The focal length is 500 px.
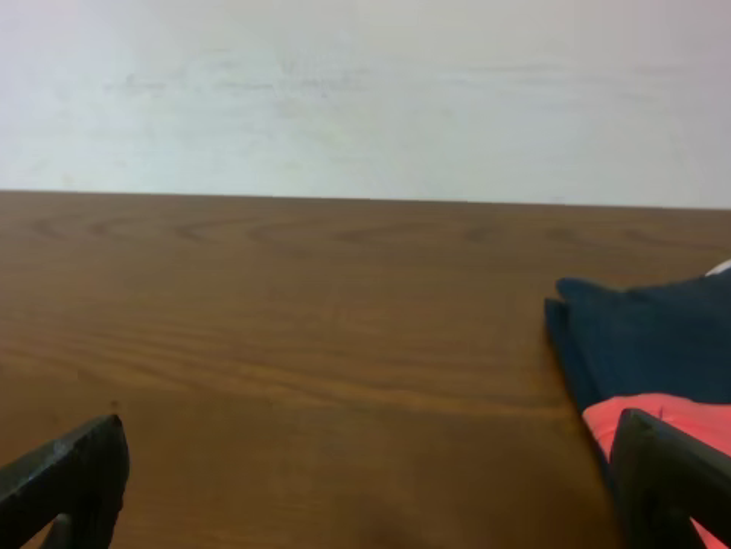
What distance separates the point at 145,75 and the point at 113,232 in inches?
7.67

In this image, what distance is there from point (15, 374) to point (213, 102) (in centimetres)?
36.9

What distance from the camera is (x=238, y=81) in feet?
1.89

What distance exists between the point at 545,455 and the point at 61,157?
2.292 feet

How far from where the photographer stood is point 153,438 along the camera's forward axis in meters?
0.31

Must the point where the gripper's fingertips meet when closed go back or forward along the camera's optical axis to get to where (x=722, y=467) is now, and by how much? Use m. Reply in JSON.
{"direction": "back", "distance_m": 0.025}

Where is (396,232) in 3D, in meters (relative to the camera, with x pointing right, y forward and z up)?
(0.034, 0.541, 0.046)

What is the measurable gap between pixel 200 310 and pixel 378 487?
0.23 metres

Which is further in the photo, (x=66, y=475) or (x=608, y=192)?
(x=608, y=192)

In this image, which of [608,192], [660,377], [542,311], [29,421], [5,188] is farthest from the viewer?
[5,188]

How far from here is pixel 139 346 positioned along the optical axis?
39.0 cm

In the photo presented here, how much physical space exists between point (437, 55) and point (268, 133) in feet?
0.71

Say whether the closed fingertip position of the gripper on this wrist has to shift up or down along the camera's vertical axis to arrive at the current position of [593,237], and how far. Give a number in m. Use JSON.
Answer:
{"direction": "up", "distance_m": 0.073}

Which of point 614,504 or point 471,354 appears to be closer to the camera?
point 614,504

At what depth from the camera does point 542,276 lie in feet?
1.49

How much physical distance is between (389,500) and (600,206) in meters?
0.45

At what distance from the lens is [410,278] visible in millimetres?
461

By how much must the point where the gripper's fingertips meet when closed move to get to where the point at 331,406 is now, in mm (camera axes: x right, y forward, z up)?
(-23, 235, -53)

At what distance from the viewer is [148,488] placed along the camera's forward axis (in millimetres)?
280

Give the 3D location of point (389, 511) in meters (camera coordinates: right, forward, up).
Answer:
(0.013, 0.264, -0.127)

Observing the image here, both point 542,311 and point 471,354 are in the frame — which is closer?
point 471,354

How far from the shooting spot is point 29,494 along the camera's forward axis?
0.228 ft

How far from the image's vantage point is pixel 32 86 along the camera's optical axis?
62.8 centimetres

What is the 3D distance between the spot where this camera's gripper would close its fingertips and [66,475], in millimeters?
50

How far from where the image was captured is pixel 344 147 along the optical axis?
0.59 m

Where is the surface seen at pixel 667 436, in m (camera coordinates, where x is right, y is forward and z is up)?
(0.050, 0.080, -0.027)

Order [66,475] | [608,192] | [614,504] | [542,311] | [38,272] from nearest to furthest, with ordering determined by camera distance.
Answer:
[66,475]
[614,504]
[542,311]
[38,272]
[608,192]
